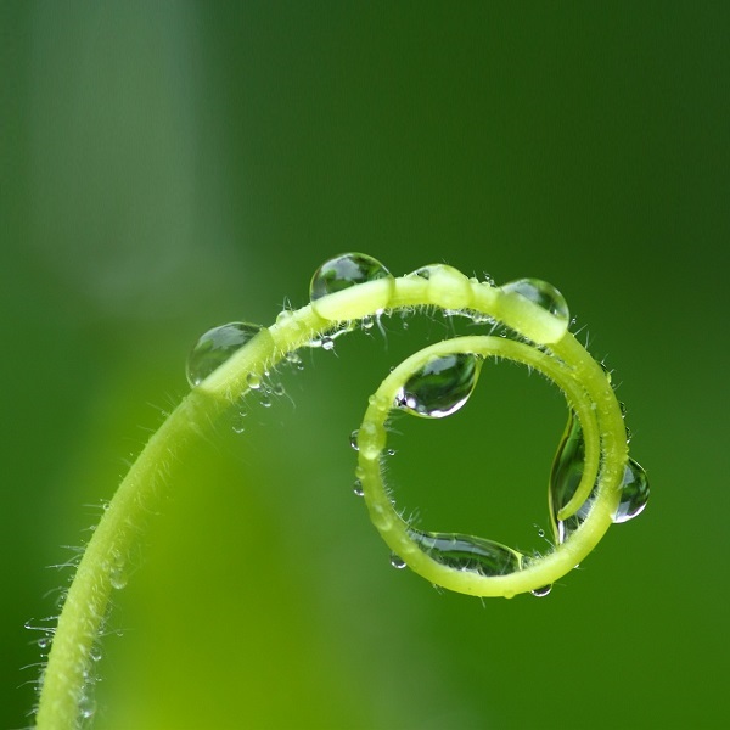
the large water droplet seen at 567,479 → the curled plant tendril seen at 406,389 length: 0.007 meters
